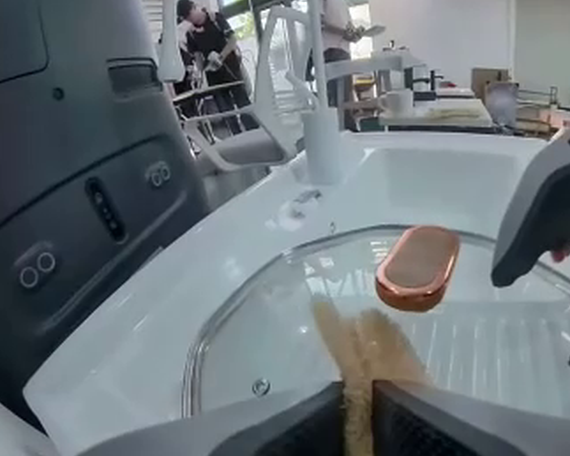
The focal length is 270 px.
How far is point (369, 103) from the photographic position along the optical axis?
1.97 meters

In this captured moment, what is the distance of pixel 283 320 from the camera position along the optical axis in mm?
225

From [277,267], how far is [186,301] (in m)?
0.09

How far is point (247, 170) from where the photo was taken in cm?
118.5

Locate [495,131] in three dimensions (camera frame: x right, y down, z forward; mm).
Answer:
(707, -358, 705)

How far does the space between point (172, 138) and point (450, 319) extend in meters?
0.51

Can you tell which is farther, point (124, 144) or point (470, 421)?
point (124, 144)

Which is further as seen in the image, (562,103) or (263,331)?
(562,103)

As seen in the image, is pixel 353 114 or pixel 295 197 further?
pixel 353 114

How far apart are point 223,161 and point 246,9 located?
18.901ft

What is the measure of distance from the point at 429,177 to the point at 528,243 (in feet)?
1.43

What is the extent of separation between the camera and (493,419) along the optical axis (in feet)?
0.15

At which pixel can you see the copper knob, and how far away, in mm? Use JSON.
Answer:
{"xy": [419, 266], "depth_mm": 119}

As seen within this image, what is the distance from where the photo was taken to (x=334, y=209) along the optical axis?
38.0cm

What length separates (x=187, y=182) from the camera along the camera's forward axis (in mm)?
507

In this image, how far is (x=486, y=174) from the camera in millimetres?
430

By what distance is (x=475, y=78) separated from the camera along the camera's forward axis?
3.31m

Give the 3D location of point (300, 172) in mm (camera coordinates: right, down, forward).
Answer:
(25, -93, 443)
